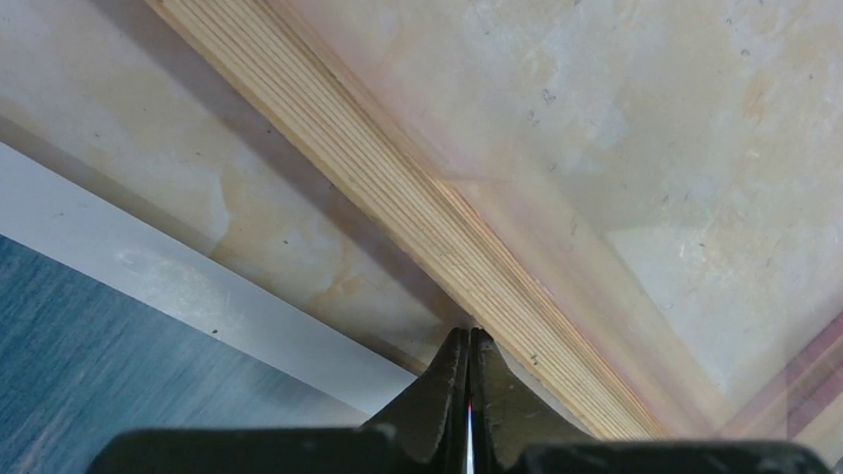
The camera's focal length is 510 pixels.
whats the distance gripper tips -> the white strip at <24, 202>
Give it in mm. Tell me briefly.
108 mm.
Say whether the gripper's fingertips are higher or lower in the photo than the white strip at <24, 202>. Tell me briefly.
In the photo, the gripper's fingertips appear lower than the white strip at <24, 202>.
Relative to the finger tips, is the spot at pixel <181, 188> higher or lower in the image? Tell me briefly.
The spot at pixel <181, 188> is higher in the image.
